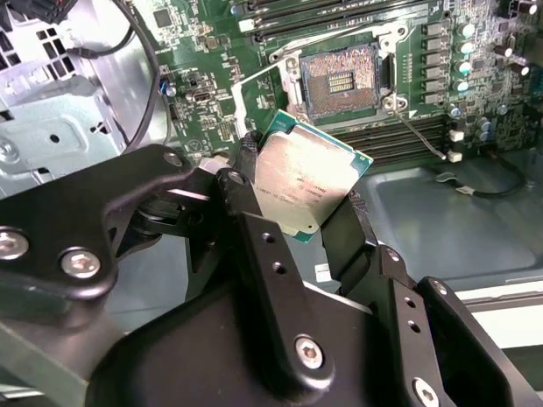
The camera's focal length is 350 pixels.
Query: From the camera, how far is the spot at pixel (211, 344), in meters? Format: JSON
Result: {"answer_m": 0.064}
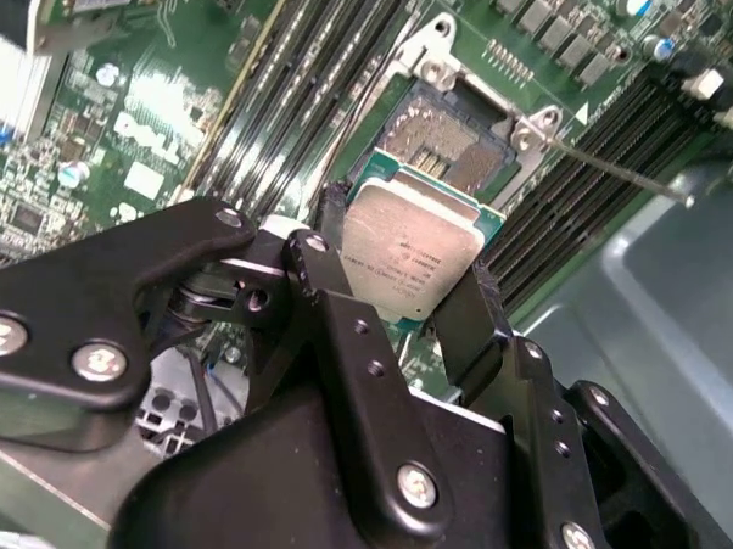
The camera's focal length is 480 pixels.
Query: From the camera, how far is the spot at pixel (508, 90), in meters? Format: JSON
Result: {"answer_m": 0.184}
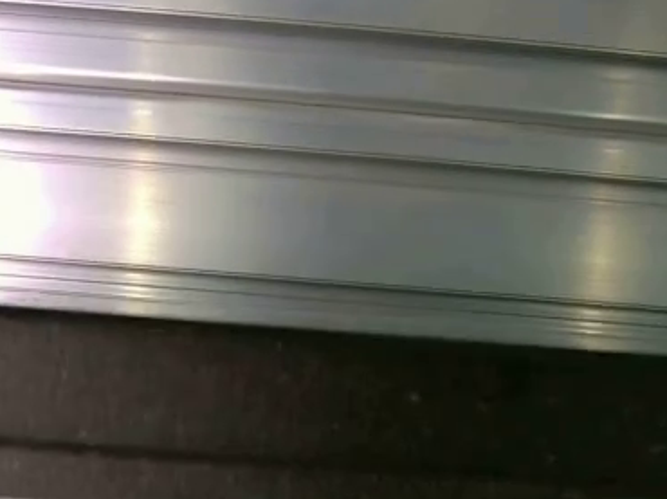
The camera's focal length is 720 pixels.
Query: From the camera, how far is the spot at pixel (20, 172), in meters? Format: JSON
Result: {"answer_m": 0.222}
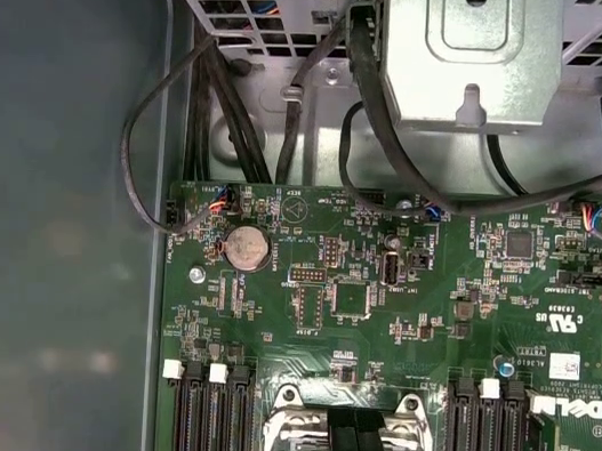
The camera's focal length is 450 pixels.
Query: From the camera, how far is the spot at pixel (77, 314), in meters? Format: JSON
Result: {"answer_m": 0.154}
